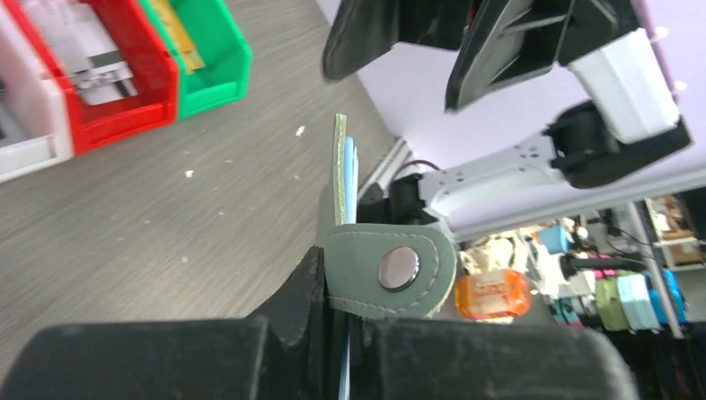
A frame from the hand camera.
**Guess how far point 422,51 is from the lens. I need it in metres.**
0.813 metres from the camera.

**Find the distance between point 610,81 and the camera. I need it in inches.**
Somewhere near 13.7 inches.

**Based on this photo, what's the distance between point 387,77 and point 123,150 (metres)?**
approx 0.600 metres

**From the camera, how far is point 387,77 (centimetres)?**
Looks like 86.7 centimetres.

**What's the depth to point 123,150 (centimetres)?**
The camera is 41.3 centimetres from point 123,150.

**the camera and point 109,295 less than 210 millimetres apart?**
No

